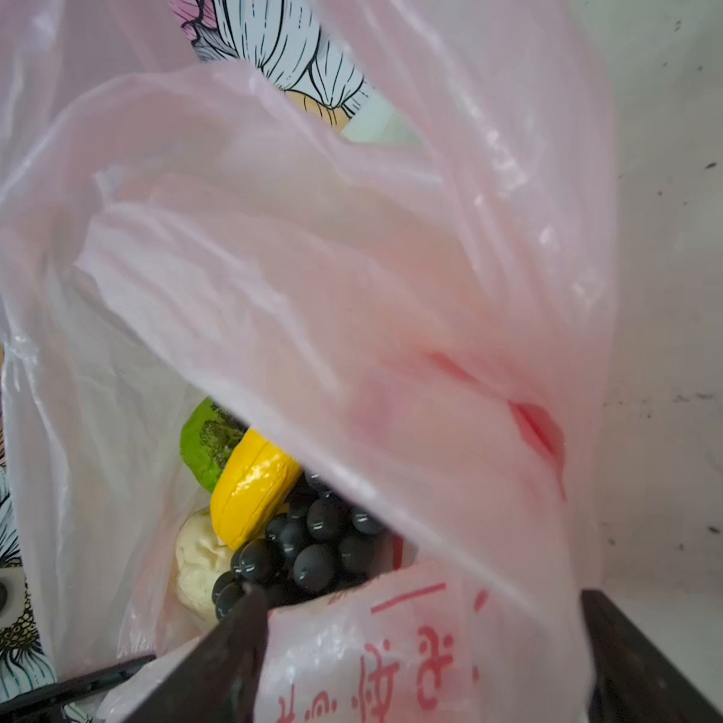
**How far does the TCP still need to travel forward to reach the level of the orange-yellow curved fruit?**
9 cm

